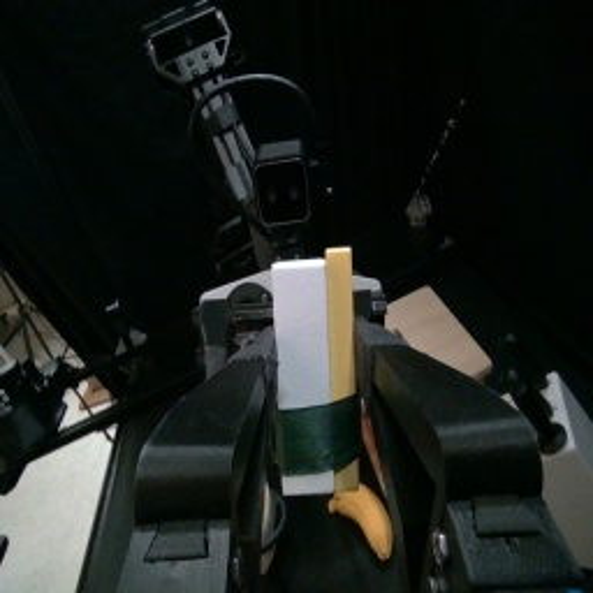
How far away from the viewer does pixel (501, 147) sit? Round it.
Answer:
22 inches
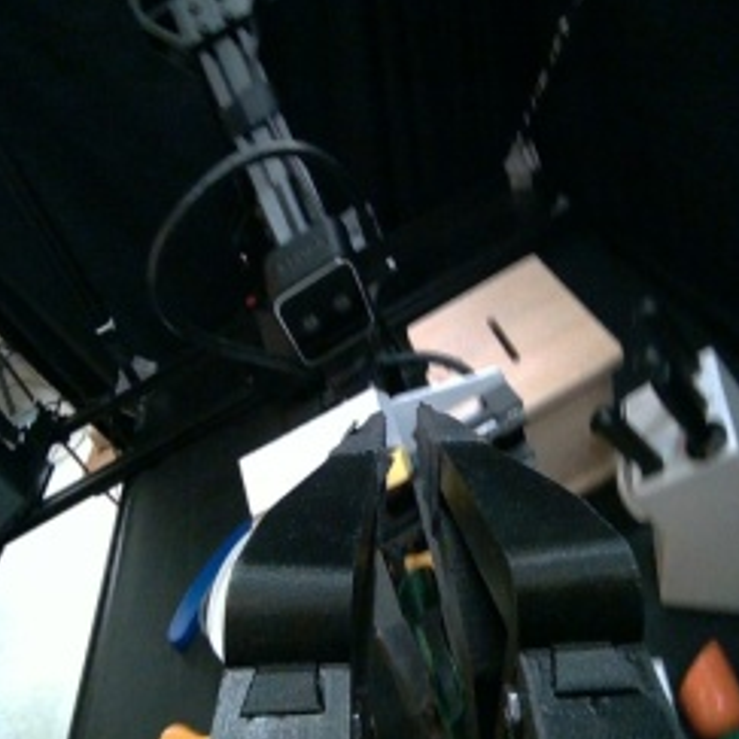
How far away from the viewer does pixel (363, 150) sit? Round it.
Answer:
31 inches
